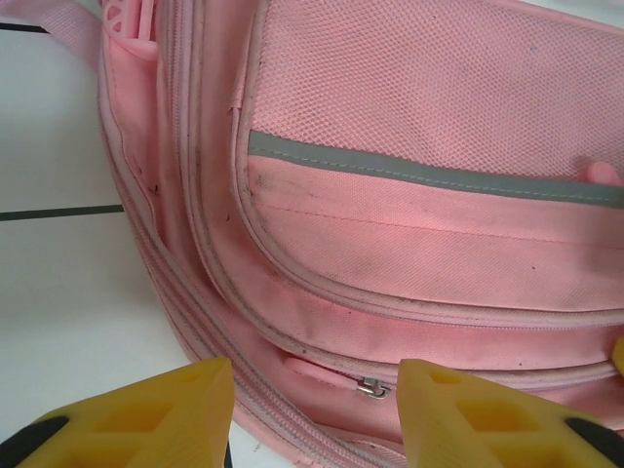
Which would a vertical shutter slit moving right-to-left across the frame expose last, the pink strap at (72, 24) or the grey reflective strip at (326, 158)?

The pink strap

If you scatter-plot the objects' pixel coordinates on matplotlib's default y-up axes without inverting them, which of the pink strap at (72, 24) or the grey reflective strip at (326, 158) is plotted higher?

The grey reflective strip

If I tell the robot to shift its gripper rightward in the camera frame, will that help it reach the pink strap at (72, 24)?

No

If the picture loses rows of pixels from its bottom, does the pink strap at (72, 24) outlast the grey reflective strip at (326, 158)?

Yes

